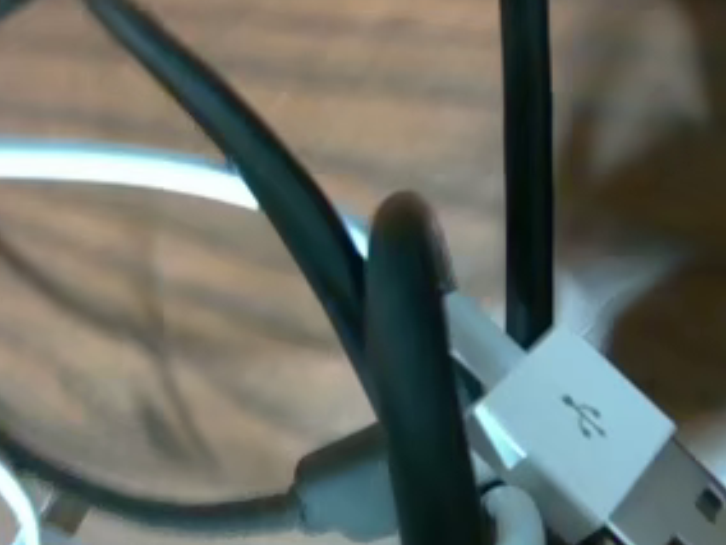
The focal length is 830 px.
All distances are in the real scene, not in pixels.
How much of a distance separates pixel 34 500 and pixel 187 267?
0.083m

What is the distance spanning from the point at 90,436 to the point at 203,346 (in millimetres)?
45

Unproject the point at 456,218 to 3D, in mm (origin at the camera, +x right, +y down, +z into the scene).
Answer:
(13, -7, 117)

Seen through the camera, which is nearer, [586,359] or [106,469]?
[586,359]

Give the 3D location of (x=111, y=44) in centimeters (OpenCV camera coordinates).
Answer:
(-4.1, -3.8, 14.7)

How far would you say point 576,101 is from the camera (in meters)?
0.102

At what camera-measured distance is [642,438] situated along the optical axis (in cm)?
8.4

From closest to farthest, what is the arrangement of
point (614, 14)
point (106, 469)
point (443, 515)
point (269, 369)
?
1. point (443, 515)
2. point (614, 14)
3. point (269, 369)
4. point (106, 469)

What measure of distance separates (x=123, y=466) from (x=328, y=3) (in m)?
0.107

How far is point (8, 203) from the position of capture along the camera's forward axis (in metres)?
0.176

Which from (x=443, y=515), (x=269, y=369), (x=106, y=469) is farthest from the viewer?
(x=106, y=469)

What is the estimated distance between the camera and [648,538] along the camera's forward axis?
0.078 meters

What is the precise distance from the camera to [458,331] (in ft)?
0.298

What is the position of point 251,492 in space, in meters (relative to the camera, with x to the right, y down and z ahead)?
(-0.020, 0.041, 0.157)

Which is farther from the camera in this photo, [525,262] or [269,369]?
[269,369]

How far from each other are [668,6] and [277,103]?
6.1cm

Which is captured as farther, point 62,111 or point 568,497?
point 62,111

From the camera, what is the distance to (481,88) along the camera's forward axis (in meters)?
0.109

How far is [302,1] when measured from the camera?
0.402ft

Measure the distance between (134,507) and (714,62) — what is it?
0.473 ft

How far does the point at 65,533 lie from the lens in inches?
7.75

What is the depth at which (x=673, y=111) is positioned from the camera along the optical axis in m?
0.095
